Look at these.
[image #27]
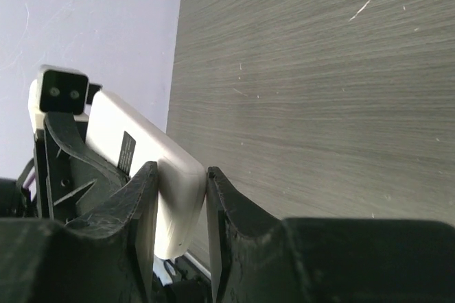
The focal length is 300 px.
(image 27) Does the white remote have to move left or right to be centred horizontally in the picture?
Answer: right
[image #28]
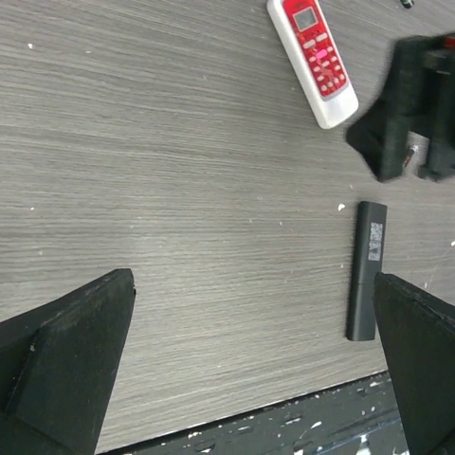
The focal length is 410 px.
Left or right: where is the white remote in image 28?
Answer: right
